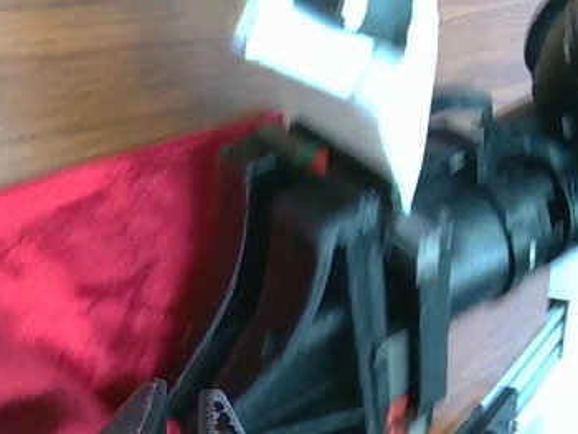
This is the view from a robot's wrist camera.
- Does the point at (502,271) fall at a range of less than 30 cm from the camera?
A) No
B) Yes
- B) Yes
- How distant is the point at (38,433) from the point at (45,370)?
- 19 mm
